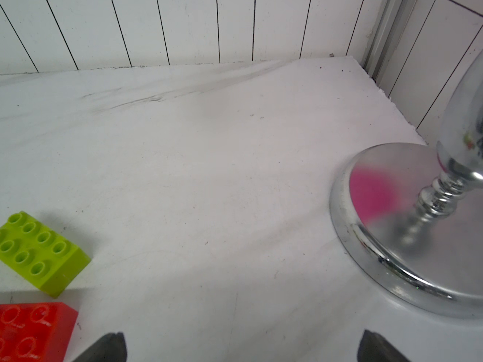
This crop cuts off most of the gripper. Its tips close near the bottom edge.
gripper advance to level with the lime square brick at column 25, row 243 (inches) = 3.2
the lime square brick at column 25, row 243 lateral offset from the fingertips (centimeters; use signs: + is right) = -15.4
